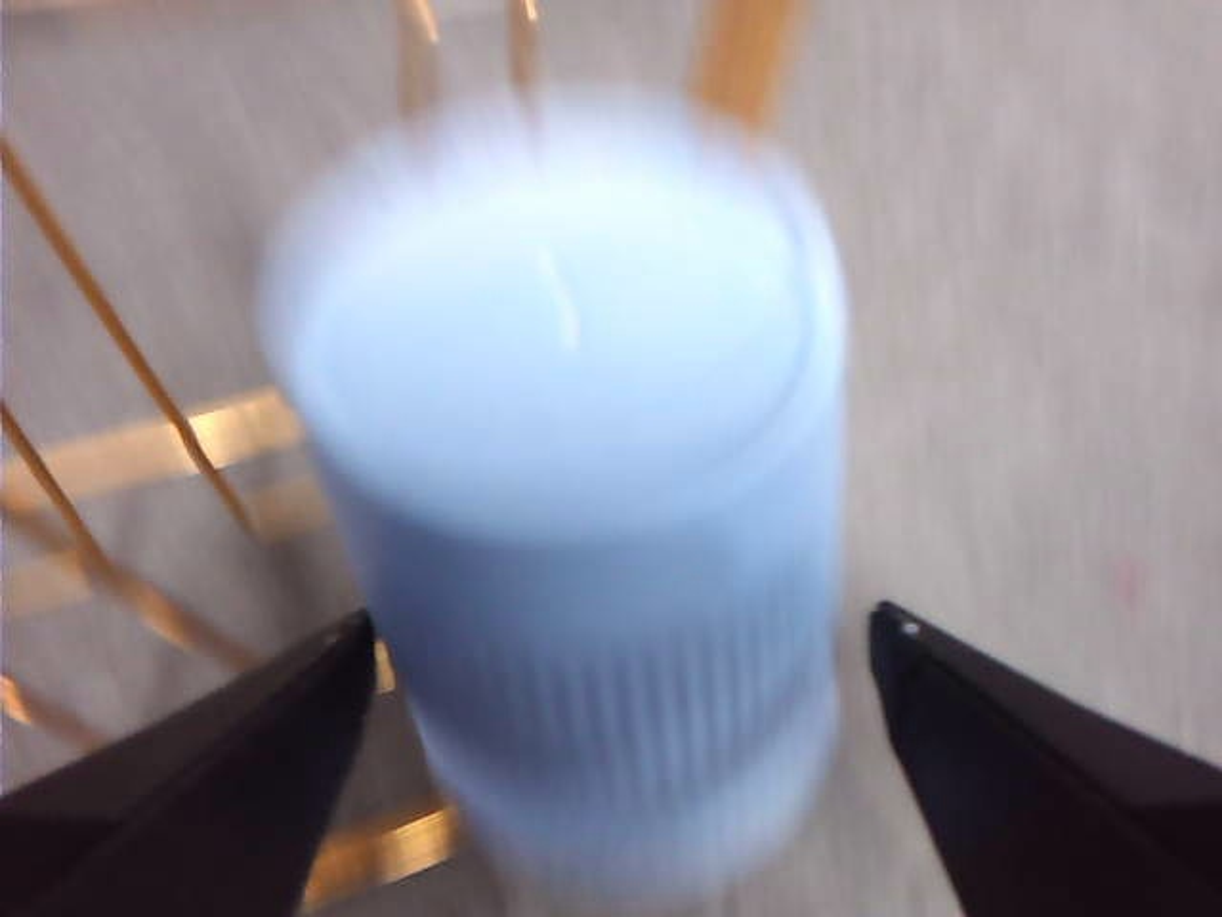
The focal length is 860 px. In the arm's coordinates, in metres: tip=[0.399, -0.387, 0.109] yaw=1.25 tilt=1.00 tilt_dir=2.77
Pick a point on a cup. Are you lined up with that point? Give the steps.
Cup: pixel (573, 476)
Where the gripper would land if lowered vertically: (624, 635)
Error right in the image ≈ -0.009 m
Error up in the image ≈ -0.006 m, ignoring height (the point only appears above the landing spot because of the viewpoint)
Image right, in the arm's axes = (cos(yaw), sin(yaw)) = (cos(1.25), sin(1.25)) = (0.315, 0.949)
Image up, in the arm's axes = (-sin(yaw), cos(yaw)) = (-0.949, 0.315)
Move = error right × image right + error up × image up = -0.009 × (0.315, 0.949) + (-0.006) × (-0.949, 0.315) = (0.003, -0.010) m
Target = tip + move = (0.399, -0.387) + (0.003, -0.010) = (0.402, -0.397) m
Distance to move = √(0.003² + (-0.010)²) = 0.010 m
Lined up (within 0.02 m)? 0.010 < 0.02, so yes
